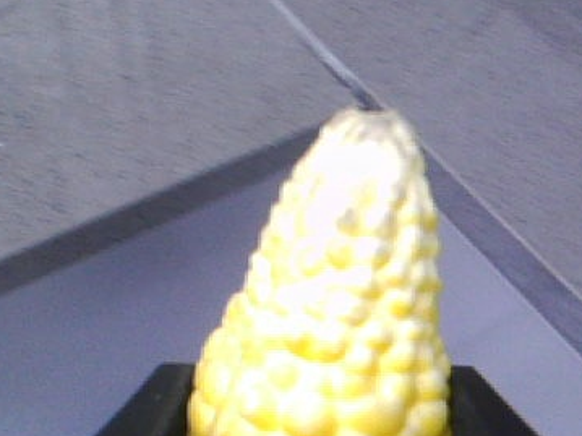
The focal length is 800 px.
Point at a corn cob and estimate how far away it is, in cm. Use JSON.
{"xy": [321, 412], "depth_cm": 9.5}
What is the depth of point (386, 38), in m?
0.716
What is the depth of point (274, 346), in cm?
9.9
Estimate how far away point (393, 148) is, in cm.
10.6
